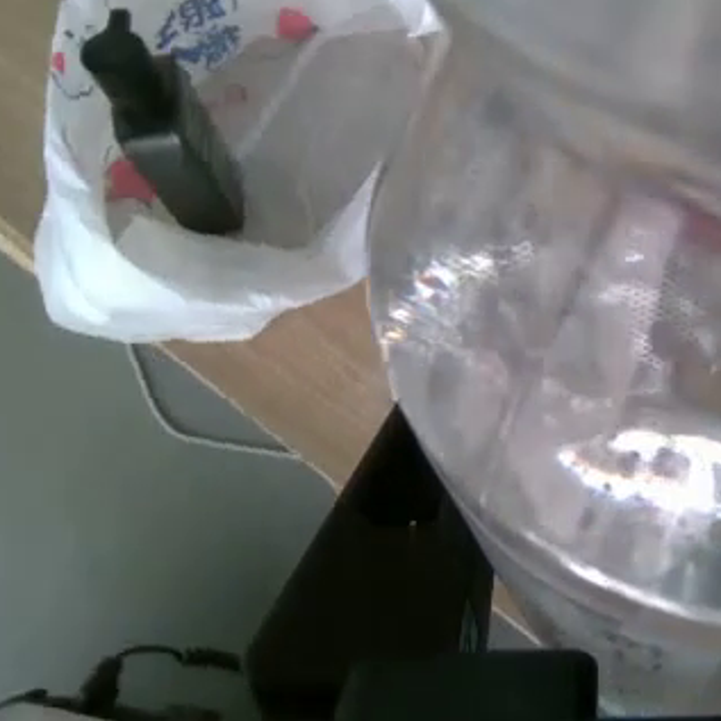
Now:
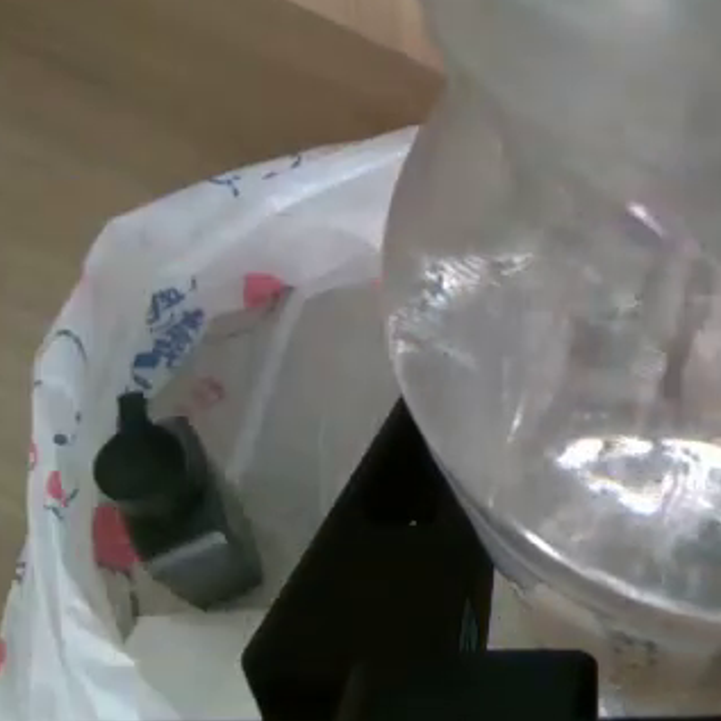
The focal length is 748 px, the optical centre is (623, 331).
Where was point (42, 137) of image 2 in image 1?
out of view
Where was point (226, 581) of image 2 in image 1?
[203, 205]
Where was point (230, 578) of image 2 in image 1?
[207, 203]
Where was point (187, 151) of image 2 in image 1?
out of view
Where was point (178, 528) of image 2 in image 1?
[148, 124]
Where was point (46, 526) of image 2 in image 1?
[57, 99]
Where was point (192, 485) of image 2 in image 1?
[164, 99]
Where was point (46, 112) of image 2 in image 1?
out of view
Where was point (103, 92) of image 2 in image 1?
out of view
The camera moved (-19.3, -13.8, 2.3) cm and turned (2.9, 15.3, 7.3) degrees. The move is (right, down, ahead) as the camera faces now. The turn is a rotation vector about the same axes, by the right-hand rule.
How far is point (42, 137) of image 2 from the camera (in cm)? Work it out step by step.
Same point in image 1: out of view, so can't triangulate
Depth by eye ≈ 43.1 cm
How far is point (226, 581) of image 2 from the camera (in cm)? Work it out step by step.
Same point in image 1: (203, 205)
Lens distortion: small
With the camera's turn undone = (203, 205) rotated by (-2.9, -15.3, -7.3) degrees = (-125, 300)
Shift in x = -125 - 226 = -351 px
Pixels from centre = -125 - 623 = -748 px
Depth = (focal length · move right - pixels from centre · move ahead) / shift = (748 · (-19.3) - (-748) · 2.3) / (-351) = (-14436.4 - (-1720.4)) / (-351) = -12716 / (-351) = 36.2 cm
